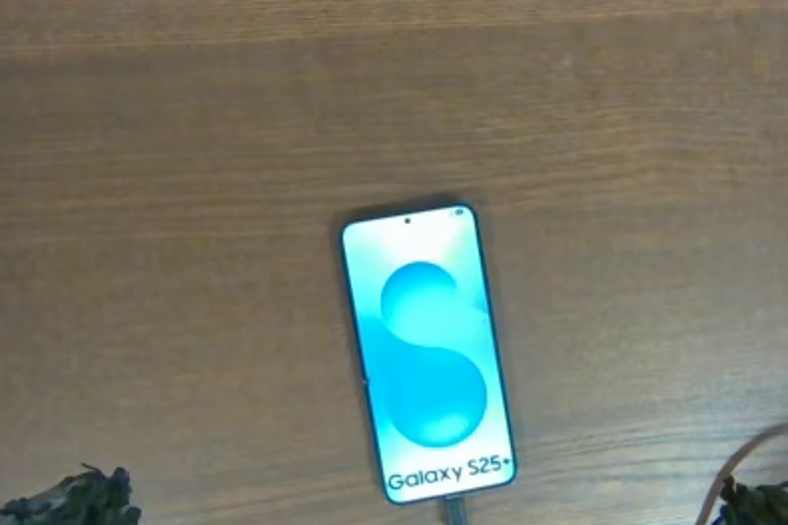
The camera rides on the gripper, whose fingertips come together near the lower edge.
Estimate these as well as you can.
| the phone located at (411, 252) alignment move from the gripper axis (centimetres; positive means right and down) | -1.6, 6.7 |
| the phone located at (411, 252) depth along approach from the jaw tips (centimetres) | 25.3 |
